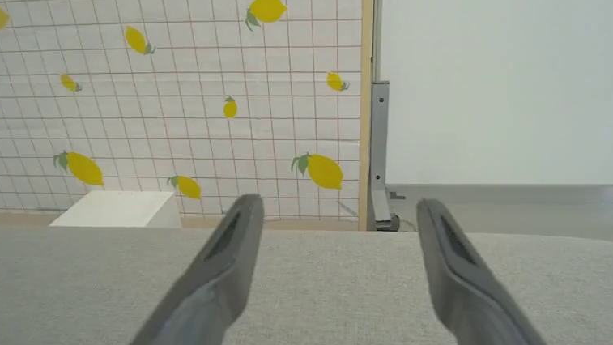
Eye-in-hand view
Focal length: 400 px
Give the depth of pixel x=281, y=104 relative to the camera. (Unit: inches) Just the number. 33.9
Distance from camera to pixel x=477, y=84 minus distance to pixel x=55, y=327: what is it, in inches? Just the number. 25.1
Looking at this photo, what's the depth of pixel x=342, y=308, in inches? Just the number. 12.7
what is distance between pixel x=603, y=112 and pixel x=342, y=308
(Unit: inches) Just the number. 38.6
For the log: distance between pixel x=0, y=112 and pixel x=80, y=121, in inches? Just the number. 7.8
